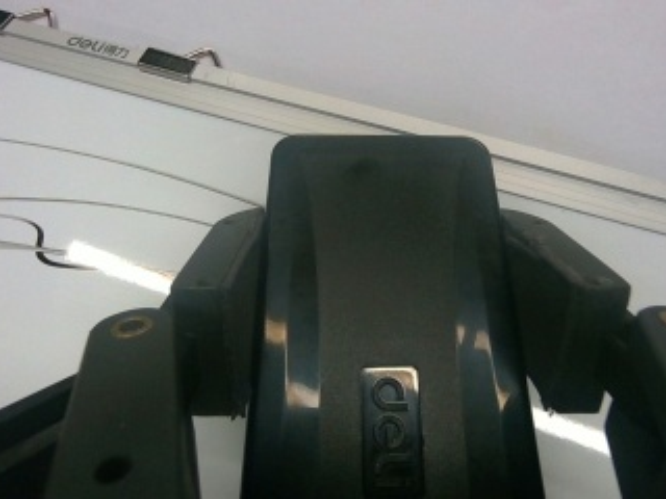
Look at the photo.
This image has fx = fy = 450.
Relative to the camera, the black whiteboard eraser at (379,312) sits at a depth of 77 millimetres.
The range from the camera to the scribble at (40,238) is 127 millimetres.
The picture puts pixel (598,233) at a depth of 124 millimetres.
